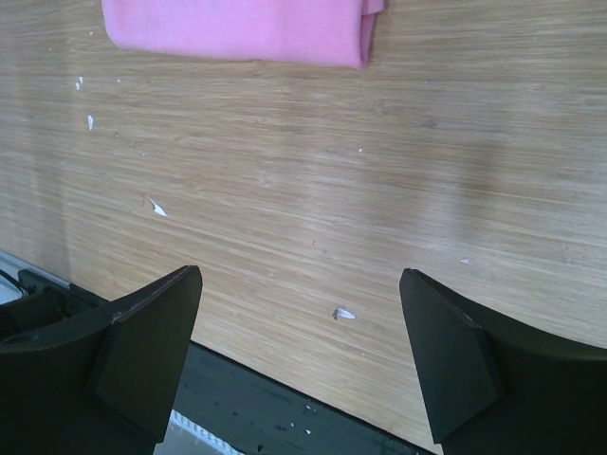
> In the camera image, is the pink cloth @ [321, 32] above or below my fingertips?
The pink cloth @ [321, 32] appears above the fingertips in the camera image.
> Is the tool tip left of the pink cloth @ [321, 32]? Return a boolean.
true
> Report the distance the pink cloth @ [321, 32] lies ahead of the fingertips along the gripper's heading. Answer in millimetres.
Something like 179 mm.
